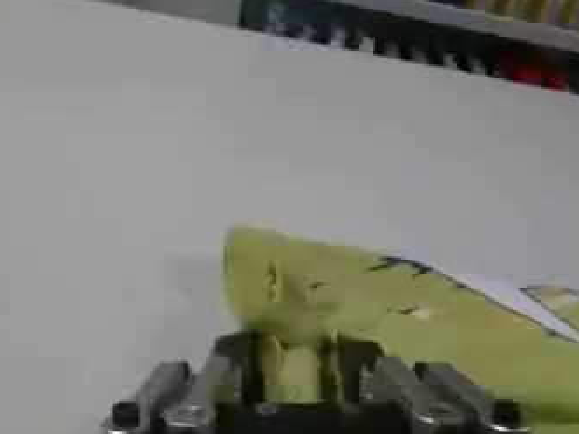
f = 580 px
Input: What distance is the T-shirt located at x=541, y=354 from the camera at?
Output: Maybe 247 millimeters.
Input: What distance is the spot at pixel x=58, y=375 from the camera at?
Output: Maybe 204 millimeters.
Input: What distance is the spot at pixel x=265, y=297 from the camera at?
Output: Maybe 244 millimeters.
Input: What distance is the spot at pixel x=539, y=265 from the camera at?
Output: Maybe 330 millimeters.
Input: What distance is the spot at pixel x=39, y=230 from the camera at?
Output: Maybe 269 millimeters.
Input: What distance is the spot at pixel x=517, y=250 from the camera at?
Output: Maybe 339 millimeters.
